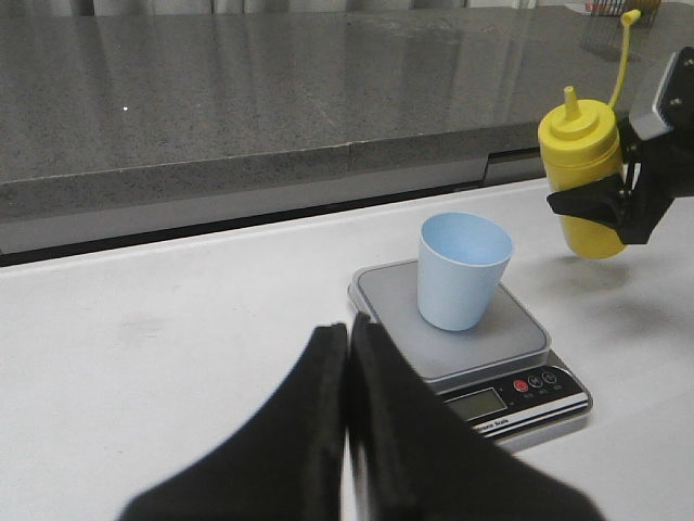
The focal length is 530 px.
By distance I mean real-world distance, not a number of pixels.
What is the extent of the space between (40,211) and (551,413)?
19.61 inches

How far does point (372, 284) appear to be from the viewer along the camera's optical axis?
1.658ft

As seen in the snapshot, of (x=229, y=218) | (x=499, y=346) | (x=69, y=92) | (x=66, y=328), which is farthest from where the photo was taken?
(x=69, y=92)

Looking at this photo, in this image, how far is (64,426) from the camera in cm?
40.3

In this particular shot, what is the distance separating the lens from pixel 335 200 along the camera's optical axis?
0.670 m

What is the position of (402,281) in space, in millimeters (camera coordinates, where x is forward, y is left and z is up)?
(512, -53, -43)

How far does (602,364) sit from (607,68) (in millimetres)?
622

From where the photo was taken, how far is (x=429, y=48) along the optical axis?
95.6cm

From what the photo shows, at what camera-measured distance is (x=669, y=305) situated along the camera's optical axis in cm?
55.8

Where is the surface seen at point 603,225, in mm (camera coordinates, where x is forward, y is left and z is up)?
(460, -219, 10)

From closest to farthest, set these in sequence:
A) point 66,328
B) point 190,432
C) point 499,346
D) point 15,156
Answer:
point 190,432 < point 499,346 < point 66,328 < point 15,156

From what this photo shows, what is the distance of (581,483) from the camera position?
0.390 m

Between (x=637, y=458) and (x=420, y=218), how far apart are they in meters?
0.349

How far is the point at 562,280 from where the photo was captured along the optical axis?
58.1cm

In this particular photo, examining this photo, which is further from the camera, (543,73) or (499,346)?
(543,73)

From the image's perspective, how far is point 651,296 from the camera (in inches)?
22.36

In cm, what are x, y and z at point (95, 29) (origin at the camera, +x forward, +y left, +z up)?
(91.2, 42.8, 35.1)

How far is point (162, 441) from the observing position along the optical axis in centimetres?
39.8

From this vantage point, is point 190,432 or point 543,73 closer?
point 190,432

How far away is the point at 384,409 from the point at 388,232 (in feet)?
1.841

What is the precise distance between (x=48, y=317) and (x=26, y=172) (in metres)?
0.140

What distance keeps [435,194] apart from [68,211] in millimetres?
448
